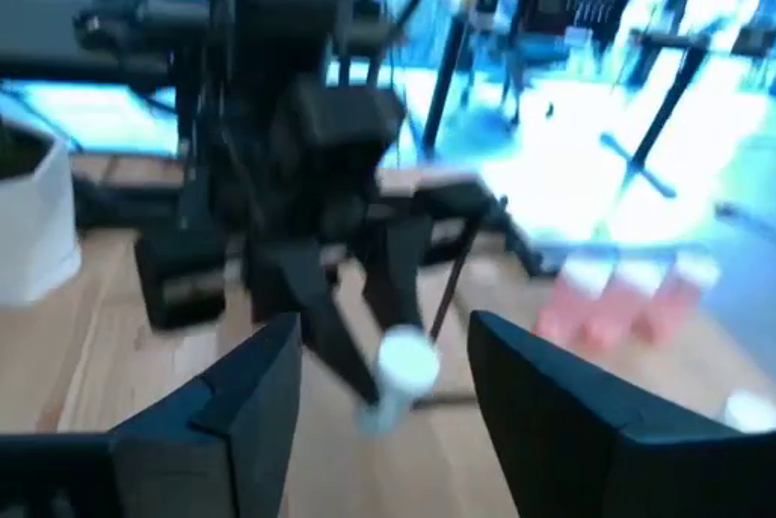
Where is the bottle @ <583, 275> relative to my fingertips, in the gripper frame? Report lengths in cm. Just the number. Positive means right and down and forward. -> 12.9, 6.2, 17.0
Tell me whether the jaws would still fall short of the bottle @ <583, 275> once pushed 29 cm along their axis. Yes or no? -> no
